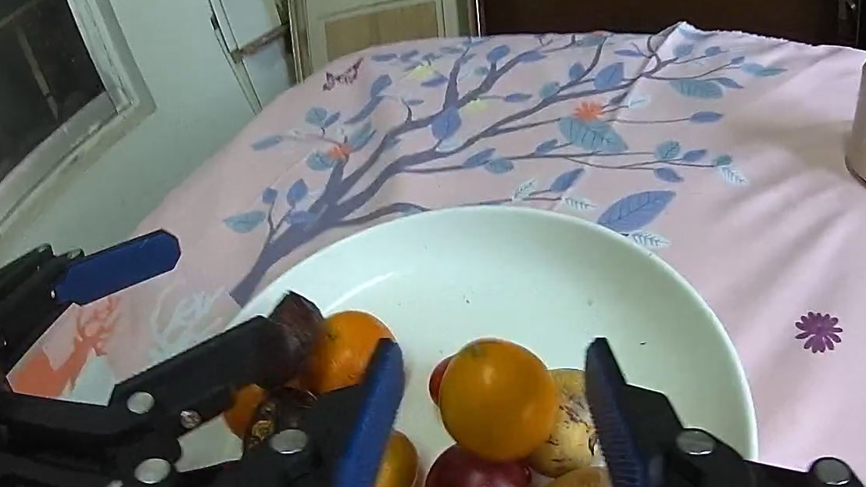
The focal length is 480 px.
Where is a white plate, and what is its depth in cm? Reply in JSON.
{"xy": [551, 283], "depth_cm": 23.8}
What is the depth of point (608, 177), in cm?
31.7
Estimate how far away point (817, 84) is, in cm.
34.8
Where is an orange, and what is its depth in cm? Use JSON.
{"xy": [499, 396], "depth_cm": 13.5}
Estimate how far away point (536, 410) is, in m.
0.137
